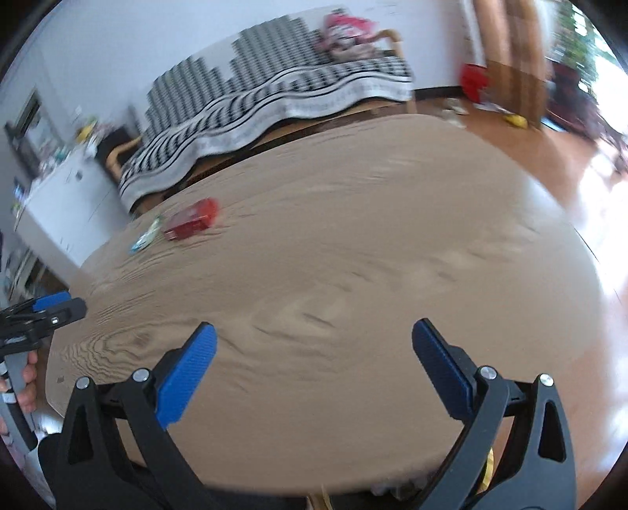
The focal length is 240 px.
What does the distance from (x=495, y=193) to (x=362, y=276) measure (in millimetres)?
206

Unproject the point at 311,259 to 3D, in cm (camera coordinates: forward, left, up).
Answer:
(25.7, 0.5, -0.2)

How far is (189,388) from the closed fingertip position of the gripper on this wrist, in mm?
76

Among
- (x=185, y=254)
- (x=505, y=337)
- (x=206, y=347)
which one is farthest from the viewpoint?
(x=185, y=254)

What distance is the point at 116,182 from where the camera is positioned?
4.526ft

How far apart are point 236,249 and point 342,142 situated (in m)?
0.272

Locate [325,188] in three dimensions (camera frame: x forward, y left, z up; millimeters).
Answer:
(327, -15, 96)

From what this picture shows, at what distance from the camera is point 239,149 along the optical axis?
3.273 ft

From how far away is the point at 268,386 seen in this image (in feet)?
0.602

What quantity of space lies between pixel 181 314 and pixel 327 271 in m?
0.189

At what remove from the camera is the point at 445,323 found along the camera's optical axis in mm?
173

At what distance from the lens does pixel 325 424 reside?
15.2 cm

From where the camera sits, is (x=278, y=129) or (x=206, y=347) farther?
(x=278, y=129)

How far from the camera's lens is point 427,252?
0.717ft

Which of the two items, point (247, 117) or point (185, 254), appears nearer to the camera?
point (185, 254)

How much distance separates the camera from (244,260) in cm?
28.6

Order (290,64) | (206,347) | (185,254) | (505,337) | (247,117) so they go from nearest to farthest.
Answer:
1. (206,347)
2. (505,337)
3. (185,254)
4. (247,117)
5. (290,64)

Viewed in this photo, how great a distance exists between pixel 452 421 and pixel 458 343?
64 mm

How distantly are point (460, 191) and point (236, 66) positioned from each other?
1.549 m

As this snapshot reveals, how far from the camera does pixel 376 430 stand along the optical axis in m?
0.139

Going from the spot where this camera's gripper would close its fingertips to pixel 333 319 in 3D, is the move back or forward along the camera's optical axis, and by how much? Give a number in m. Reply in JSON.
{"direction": "forward", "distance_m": 0.078}

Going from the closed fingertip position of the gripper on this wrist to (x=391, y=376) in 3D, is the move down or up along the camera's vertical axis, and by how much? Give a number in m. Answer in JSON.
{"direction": "down", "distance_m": 0.055}

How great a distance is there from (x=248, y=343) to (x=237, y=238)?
15.5 centimetres

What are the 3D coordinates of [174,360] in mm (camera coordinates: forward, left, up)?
(75, 54, -40)

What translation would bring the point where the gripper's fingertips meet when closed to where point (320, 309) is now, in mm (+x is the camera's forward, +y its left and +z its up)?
(88, -3, -11)

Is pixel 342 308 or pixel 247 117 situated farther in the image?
pixel 247 117

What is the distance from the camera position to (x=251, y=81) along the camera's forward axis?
1.155 meters
